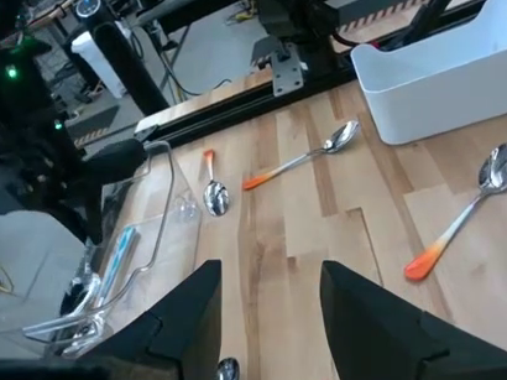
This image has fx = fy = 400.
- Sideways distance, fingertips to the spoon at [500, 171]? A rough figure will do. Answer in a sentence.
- To line the gripper up with the spoon at [500, 171], it needs to move 236 mm to the right.
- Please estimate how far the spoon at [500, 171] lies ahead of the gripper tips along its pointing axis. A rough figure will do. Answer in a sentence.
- The remaining forward travel before the fingers are even with the spoon at [500, 171] is 265 mm.
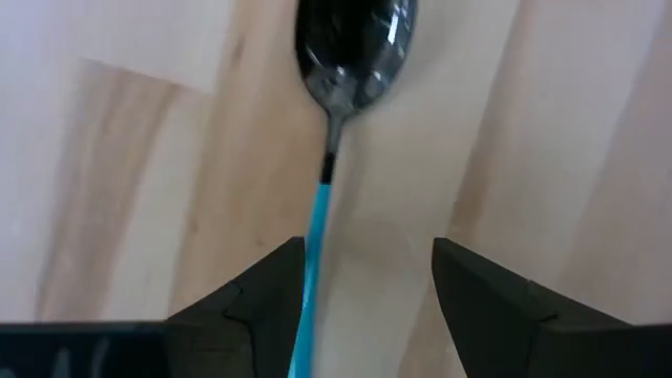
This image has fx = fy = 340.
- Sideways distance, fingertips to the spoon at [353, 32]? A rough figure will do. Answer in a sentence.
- To line the gripper up with the spoon at [353, 32], it needs to move 6 mm to the left.
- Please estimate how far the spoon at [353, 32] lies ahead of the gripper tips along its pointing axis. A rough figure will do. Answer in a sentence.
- The remaining forward travel before the fingers are even with the spoon at [353, 32] is 8 mm.
